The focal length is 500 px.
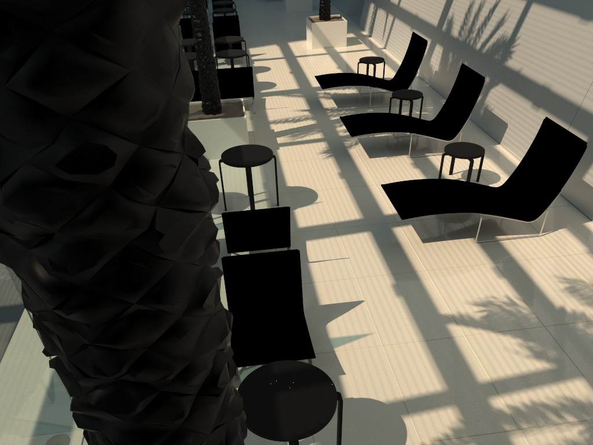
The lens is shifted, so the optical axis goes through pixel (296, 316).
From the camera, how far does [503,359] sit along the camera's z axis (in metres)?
4.65

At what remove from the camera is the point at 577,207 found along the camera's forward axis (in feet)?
22.2

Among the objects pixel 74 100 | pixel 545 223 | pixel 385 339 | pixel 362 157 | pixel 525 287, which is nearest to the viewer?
pixel 74 100

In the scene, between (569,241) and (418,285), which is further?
(569,241)

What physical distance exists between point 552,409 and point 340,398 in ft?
6.53

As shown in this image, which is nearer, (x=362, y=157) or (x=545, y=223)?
(x=545, y=223)

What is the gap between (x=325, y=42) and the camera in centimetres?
1424

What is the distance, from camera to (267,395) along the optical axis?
3.39 meters

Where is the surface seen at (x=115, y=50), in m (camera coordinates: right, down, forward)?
(-0.14, -0.21, 0.40)

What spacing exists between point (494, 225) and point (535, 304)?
164 centimetres

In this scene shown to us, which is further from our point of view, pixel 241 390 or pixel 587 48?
pixel 587 48

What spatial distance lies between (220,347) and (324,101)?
11.0 metres

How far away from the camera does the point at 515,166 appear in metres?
7.84

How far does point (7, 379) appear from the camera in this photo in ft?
9.83

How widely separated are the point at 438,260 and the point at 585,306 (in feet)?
5.23

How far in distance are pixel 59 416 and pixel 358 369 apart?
248 cm

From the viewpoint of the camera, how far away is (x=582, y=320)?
5024 mm

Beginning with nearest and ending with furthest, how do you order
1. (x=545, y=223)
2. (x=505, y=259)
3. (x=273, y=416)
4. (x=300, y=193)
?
1. (x=273, y=416)
2. (x=505, y=259)
3. (x=545, y=223)
4. (x=300, y=193)

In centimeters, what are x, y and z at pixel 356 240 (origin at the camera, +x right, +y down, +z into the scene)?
(75, -96, 633)

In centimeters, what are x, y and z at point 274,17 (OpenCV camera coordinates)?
(-81, -1084, 1829)

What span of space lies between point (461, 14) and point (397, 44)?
3.40m

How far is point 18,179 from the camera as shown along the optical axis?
1.43ft

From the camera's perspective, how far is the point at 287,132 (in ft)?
30.4
